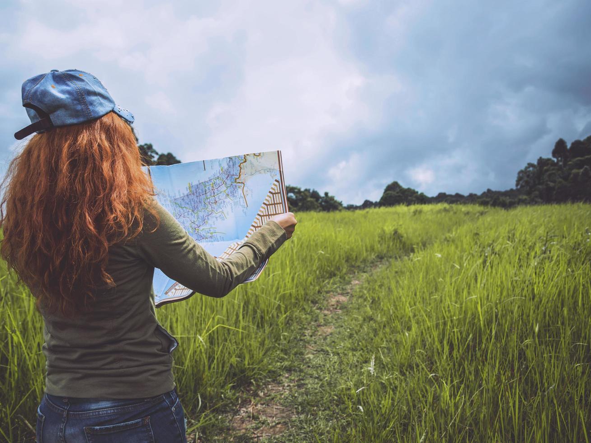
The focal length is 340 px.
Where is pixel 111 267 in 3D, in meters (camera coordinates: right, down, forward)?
(-0.57, 0.14, 1.05)

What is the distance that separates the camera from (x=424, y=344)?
9.16 feet

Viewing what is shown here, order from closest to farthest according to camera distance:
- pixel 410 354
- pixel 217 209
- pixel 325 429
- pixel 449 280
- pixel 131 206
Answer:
1. pixel 131 206
2. pixel 217 209
3. pixel 325 429
4. pixel 410 354
5. pixel 449 280

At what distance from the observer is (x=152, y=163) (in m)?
1.57

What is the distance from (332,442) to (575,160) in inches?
635

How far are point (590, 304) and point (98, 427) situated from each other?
3331 millimetres

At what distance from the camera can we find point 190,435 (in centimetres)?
222

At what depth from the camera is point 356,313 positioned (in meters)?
3.89

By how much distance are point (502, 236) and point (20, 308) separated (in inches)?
234

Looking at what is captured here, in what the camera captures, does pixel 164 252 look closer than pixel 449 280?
Yes

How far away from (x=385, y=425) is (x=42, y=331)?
253cm

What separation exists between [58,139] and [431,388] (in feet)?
7.72

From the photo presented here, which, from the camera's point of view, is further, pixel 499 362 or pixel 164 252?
pixel 499 362

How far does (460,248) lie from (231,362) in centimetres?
391

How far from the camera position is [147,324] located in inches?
44.8

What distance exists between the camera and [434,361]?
8.48 ft

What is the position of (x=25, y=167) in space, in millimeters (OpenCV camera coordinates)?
(-890, -179, 1113)

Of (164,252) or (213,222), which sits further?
(213,222)

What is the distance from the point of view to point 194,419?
2362mm

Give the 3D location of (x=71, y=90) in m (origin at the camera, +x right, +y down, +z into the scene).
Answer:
(-0.71, -0.42, 1.08)

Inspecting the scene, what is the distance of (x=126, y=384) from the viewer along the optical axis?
1.07m

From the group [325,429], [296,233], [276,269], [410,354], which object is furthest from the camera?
[296,233]

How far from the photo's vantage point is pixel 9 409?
2016mm
